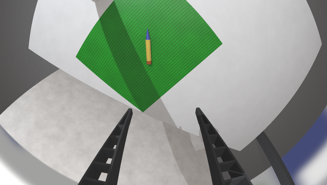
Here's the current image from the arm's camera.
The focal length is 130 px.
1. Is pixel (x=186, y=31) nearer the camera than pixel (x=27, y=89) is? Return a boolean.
true
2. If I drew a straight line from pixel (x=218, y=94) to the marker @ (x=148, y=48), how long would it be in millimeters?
310 millimeters
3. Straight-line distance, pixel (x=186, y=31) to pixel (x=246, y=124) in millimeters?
545 millimeters
